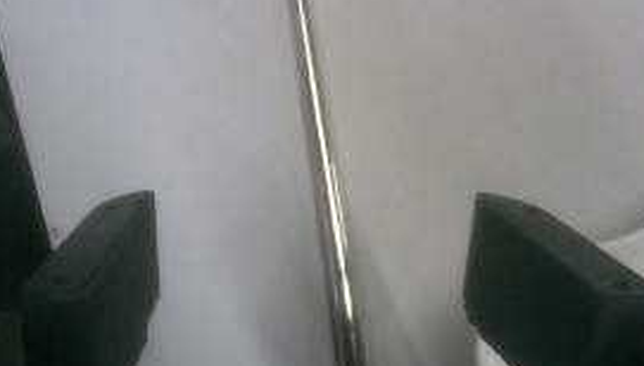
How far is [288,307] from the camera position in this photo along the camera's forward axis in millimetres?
141

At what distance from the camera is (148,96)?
155 mm

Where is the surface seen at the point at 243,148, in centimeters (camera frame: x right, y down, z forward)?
(-2.4, -1.0, 15.2)

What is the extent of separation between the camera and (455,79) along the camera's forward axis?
0.163 m

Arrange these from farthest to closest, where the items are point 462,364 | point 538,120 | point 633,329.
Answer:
point 538,120 → point 462,364 → point 633,329

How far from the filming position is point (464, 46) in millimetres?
167

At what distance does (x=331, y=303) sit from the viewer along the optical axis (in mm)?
142

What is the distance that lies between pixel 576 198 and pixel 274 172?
87 mm

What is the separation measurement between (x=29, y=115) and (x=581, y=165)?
165 millimetres

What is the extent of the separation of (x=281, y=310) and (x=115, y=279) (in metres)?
0.073

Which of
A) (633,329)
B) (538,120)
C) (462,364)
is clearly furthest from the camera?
(538,120)

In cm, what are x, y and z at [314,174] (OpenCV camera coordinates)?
(-0.2, -0.2, 15.2)

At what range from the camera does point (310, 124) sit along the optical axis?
0.156 meters

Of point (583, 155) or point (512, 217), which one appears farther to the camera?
point (583, 155)

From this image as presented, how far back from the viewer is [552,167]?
158 mm

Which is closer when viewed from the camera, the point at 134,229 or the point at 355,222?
the point at 134,229

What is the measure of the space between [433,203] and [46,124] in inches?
4.64

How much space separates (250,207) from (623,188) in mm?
107

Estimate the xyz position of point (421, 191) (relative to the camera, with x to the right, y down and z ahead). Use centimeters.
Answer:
(2.8, 0.2, 15.3)

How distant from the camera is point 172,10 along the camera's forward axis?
163 millimetres

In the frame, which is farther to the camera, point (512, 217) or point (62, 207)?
point (62, 207)

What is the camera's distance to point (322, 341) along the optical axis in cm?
13.9

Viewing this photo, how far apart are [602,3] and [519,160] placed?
6.2cm
